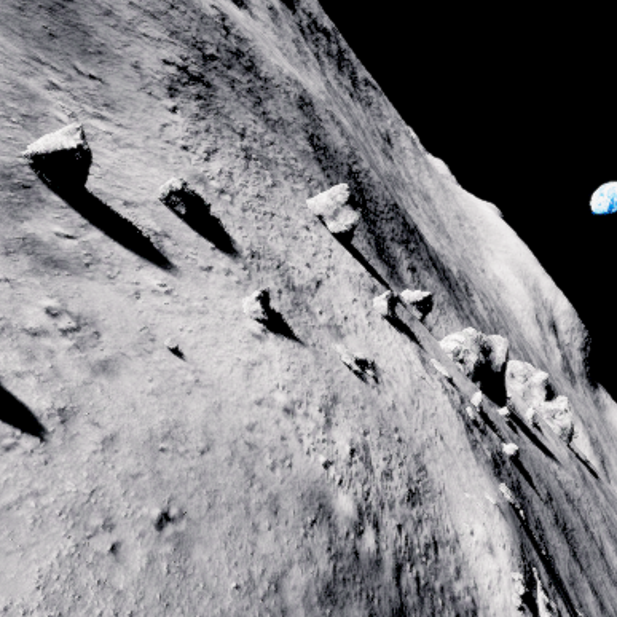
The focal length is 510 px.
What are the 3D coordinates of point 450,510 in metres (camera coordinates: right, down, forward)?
(6.98, 9.71, 25.11)

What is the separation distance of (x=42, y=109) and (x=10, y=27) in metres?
7.87

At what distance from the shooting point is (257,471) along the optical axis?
14730 millimetres

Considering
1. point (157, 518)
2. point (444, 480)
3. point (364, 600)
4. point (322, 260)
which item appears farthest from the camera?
point (322, 260)

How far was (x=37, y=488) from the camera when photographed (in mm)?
9239

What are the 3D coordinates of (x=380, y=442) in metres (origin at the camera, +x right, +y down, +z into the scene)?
(3.43, 6.10, 24.01)

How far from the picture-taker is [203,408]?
592 inches

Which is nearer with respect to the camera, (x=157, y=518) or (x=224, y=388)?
(x=157, y=518)

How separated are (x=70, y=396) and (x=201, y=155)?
3214 cm

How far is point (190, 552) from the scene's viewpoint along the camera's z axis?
1077cm

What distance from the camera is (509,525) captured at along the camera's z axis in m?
28.9

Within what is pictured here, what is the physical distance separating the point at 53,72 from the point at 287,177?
1114 inches

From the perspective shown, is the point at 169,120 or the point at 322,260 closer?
the point at 169,120

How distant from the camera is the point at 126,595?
908 cm

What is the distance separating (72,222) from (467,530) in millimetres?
21898

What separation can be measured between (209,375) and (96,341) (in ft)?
13.6

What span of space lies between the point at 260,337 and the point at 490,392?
166ft

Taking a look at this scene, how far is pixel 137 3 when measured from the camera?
156 feet

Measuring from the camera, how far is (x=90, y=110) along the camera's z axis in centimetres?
3053

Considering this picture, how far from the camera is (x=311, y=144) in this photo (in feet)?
253

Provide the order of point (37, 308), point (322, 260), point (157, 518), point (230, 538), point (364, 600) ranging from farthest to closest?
point (322, 260) → point (364, 600) → point (37, 308) → point (230, 538) → point (157, 518)

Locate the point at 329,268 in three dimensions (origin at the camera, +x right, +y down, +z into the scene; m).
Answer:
(1.93, -3.53, 43.50)

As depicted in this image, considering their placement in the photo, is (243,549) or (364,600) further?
(364,600)
